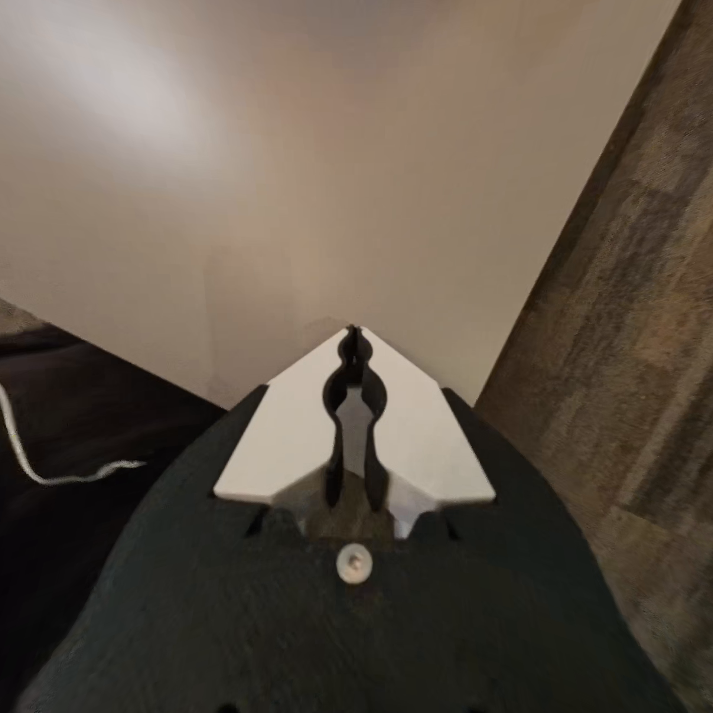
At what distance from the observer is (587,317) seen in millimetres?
1020

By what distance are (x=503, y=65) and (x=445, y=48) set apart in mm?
29

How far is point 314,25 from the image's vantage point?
155 millimetres

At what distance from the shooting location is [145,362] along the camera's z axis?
0.615 feet

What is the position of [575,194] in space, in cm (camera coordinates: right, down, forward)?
(10.5, -7.8, 14.4)

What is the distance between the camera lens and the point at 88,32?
167 millimetres

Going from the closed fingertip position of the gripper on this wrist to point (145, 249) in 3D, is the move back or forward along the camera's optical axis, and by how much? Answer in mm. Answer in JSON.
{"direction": "forward", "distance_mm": 26}

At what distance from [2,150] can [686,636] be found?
6.373 feet

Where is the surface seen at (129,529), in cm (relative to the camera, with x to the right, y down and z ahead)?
(-4.4, 3.4, 5.8)

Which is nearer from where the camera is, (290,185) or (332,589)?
(332,589)

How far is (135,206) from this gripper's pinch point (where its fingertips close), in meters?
0.153

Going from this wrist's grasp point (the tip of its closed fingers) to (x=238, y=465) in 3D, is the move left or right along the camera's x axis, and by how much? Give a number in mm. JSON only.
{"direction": "left", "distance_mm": 28}

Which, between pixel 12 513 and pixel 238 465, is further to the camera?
pixel 12 513

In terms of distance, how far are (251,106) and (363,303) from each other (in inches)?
4.87

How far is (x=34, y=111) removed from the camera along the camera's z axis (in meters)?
0.177

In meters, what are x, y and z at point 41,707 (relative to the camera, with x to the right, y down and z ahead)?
(-0.041, 0.046, 0.039)

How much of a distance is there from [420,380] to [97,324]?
0.689 feet

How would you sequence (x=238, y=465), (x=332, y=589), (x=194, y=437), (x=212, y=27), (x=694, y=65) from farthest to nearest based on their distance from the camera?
(x=694, y=65)
(x=194, y=437)
(x=212, y=27)
(x=238, y=465)
(x=332, y=589)

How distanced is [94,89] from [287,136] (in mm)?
119

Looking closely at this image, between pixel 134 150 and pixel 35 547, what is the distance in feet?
0.899

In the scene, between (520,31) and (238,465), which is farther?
(520,31)

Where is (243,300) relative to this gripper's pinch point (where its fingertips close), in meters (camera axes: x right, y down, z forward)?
(-0.064, -0.018, 0.018)

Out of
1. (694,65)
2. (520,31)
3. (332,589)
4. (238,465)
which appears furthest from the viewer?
(694,65)

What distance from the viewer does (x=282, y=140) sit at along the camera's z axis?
16.1 cm

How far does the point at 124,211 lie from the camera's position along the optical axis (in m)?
0.179

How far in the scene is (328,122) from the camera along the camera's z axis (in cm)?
15.5

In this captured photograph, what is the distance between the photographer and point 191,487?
0.215 ft
